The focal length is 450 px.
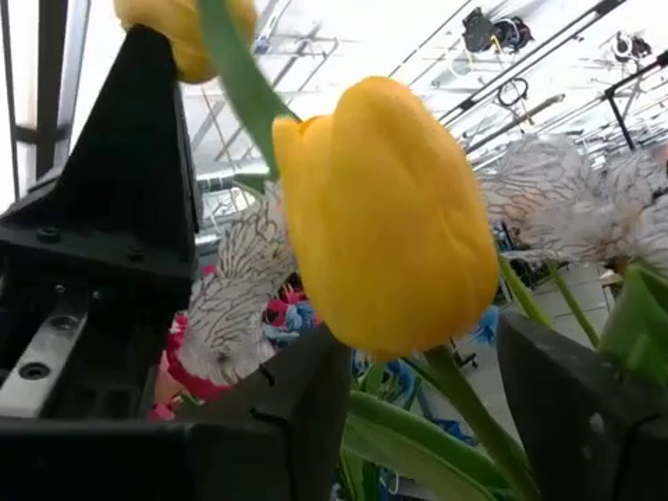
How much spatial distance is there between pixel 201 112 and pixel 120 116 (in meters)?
4.120

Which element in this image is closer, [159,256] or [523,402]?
[523,402]

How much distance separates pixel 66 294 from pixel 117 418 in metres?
0.043

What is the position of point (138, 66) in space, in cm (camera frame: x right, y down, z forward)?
(-6.0, -5.7, 14.5)

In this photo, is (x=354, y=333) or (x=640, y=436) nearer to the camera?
(x=640, y=436)

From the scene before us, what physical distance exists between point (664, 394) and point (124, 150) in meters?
0.155

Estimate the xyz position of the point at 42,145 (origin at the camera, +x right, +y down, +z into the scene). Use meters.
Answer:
(-1.215, -0.441, 2.012)

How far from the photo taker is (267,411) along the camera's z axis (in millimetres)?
61

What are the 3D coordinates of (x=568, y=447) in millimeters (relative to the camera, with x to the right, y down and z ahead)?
(39, 32, 70)

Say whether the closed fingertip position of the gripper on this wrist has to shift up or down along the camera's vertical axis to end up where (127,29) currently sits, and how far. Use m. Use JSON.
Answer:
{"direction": "up", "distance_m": 0.089}

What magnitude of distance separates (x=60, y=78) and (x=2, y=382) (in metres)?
1.912

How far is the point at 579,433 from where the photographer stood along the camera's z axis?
0.067 metres

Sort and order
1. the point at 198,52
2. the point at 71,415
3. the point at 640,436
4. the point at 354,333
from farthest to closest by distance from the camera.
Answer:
1. the point at 198,52
2. the point at 71,415
3. the point at 354,333
4. the point at 640,436

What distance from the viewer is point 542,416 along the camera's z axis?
79 millimetres

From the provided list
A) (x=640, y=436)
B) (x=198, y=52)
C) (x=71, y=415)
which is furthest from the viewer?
(x=198, y=52)

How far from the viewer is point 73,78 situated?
5.738 feet

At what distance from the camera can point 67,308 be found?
0.141m

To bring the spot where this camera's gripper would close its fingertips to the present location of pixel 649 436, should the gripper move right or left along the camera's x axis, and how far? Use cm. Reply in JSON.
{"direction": "right", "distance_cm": 1.7}

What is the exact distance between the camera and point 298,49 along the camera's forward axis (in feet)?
11.454

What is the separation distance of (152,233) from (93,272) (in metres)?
0.023

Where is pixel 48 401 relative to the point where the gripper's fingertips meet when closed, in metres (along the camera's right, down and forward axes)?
(-0.089, 0.017, 0.006)

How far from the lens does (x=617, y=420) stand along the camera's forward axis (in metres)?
0.057

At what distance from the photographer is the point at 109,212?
0.516 feet

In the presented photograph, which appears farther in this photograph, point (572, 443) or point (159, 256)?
point (159, 256)

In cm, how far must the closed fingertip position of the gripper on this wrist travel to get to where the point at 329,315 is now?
3.2

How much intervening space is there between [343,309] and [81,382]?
9.0 cm

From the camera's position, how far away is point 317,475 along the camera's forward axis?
0.074 metres
